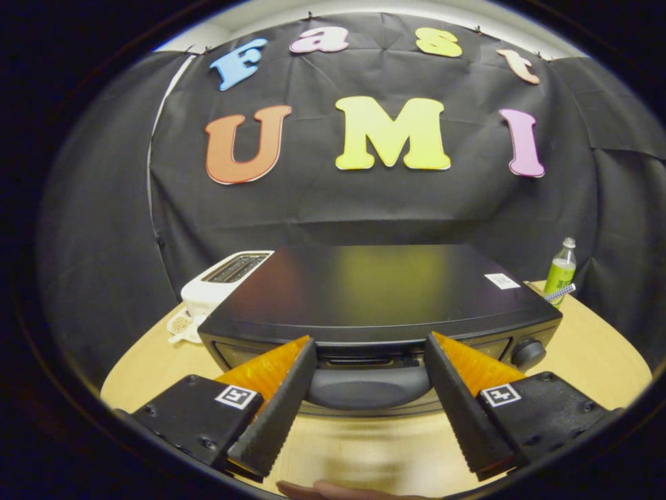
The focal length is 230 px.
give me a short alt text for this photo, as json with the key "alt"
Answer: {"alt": "a two-fingered gripper facing a black oven on a wooden table, with colourful letters on a black curtain behind"}
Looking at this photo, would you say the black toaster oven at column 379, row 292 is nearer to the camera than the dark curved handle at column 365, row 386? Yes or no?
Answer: No
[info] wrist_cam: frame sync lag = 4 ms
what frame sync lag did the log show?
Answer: the log showed a frame sync lag of 4 ms.
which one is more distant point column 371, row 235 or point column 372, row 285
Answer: Point column 371, row 235
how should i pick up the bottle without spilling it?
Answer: grip its middle and keep it upright
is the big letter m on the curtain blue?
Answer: no, it's yellow
